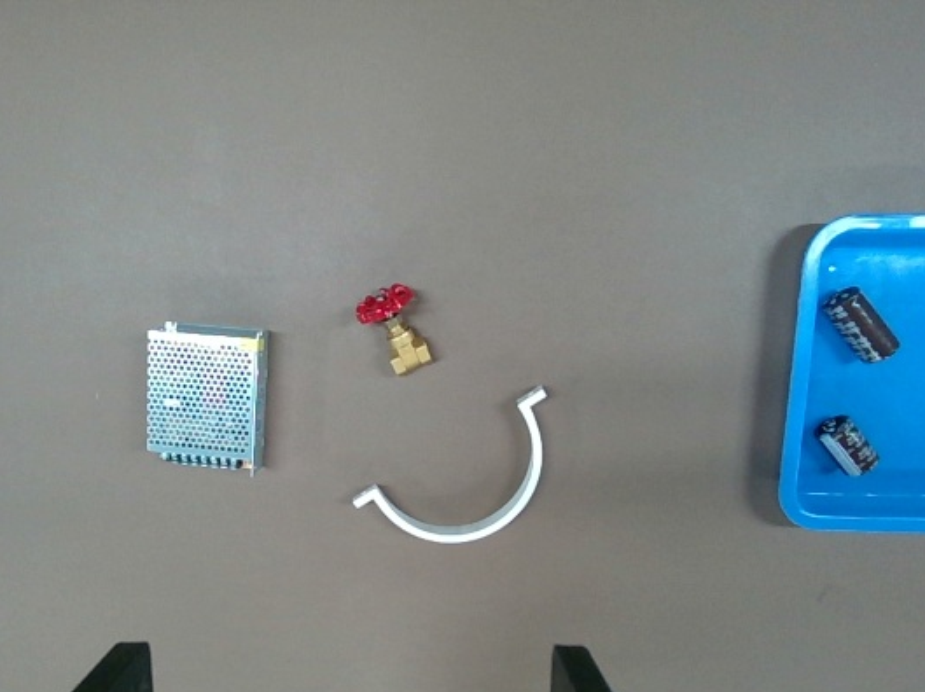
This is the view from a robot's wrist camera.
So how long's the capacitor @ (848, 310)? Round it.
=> Roughly 7cm.
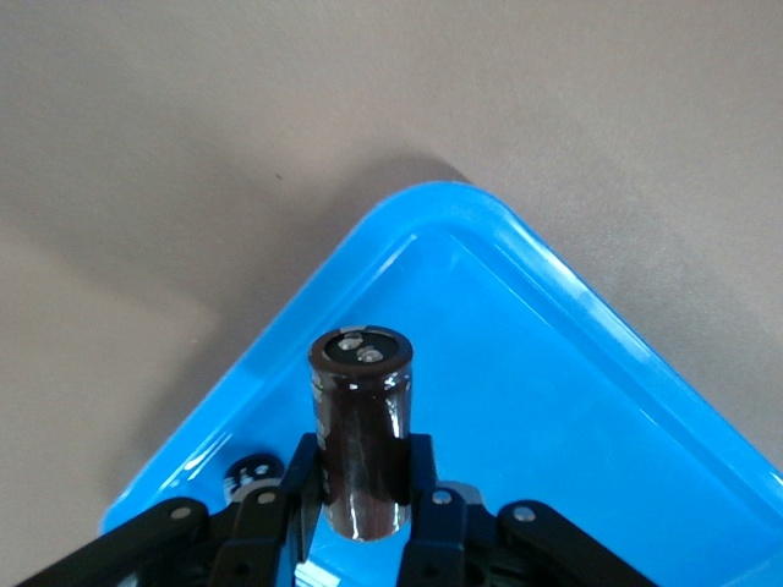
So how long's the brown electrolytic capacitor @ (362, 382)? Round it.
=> Roughly 6cm.
